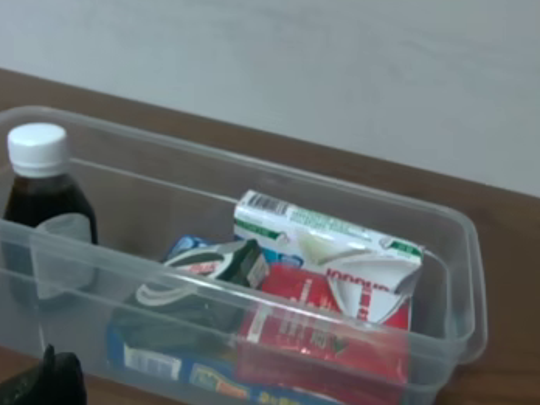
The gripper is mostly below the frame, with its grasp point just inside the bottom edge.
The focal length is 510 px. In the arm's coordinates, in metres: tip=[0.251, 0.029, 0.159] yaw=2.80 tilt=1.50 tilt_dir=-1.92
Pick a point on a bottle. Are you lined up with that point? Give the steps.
Bottle: at (44, 208)
Going straight down, the gripper lands: below the image
Error right in the image ≈ -0.155 m
Error up in the image ≈ 0.183 m
Image right, in the arm's axes = (cos(yaw), sin(yaw)) = (cos(2.80), sin(2.80)) = (-0.942, 0.335)
Image up, in the arm's axes = (-sin(yaw), cos(yaw)) = (-0.335, -0.942)
Move = error right * image right + error up * image up = -0.155 * (-0.942, 0.335) + 0.183 * (-0.335, -0.942) = (0.085, -0.224) m
Target = tip + move = (0.251, 0.029) + (0.085, -0.224) = (0.336, -0.195) m
Length of the move = sqrt(0.085^2 + (-0.224)^2) = 0.240 m
Lined up (within 0.02 m)? 0.240 >= 0.02, so no
